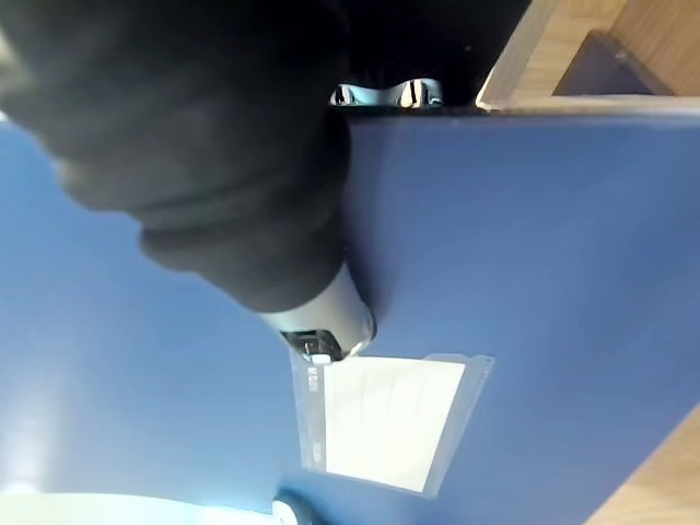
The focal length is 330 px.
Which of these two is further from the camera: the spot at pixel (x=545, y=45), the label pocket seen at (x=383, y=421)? spot at pixel (x=545, y=45)
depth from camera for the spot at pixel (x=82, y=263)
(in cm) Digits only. 9.9
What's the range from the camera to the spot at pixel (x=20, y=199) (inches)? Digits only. 3.5
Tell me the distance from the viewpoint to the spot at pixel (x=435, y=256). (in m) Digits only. 0.089
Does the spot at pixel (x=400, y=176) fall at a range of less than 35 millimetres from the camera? no
